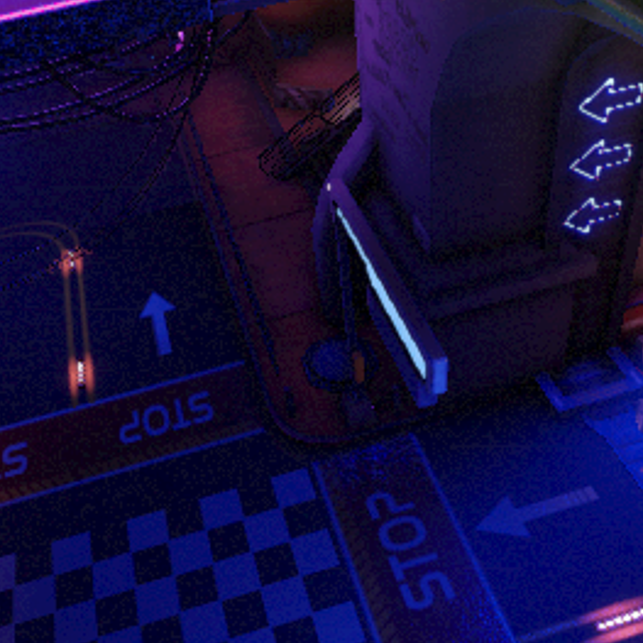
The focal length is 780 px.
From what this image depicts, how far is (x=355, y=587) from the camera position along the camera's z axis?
17.3 m

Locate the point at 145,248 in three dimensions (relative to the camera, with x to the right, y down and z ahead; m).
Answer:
(-6.16, -2.59, 26.86)

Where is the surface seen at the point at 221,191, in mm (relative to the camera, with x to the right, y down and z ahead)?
(-3747, -4821, 28587)

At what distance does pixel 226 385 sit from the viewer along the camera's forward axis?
21.9m

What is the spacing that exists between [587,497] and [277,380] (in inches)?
328

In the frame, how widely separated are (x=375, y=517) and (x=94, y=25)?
480 inches

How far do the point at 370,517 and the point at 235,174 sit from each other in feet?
50.7

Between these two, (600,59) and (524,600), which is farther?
(524,600)

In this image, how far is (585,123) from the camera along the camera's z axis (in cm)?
1619

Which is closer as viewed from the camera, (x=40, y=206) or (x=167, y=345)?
(x=167, y=345)

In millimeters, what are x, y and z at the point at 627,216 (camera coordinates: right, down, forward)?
(6935, -2431, 18164)

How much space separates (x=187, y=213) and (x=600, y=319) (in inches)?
582

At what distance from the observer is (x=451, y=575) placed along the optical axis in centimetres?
1729

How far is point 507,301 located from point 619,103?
493 centimetres

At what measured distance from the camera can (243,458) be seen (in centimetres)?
2002

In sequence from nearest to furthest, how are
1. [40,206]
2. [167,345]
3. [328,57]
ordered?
[167,345] < [40,206] < [328,57]

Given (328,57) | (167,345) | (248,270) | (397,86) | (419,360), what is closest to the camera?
(419,360)

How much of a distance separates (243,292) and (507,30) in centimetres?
1319

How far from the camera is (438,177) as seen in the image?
1605cm

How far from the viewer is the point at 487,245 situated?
17.7 metres

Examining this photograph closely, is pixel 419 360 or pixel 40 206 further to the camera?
pixel 40 206

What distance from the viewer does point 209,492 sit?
63.5 feet

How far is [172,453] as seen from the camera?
66.7 feet
